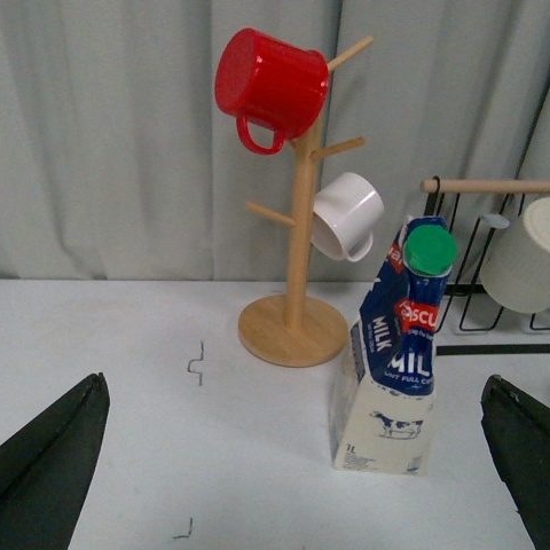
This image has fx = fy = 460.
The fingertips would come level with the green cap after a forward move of 17.1 centimetres.
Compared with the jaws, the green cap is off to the right.
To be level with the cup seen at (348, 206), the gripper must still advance 35.4 centimetres.
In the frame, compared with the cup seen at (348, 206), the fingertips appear lower.
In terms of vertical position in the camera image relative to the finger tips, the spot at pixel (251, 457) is further down.
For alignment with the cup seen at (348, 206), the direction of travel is right.
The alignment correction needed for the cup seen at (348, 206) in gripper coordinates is 9.5 centimetres to the right and 9.3 centimetres down.
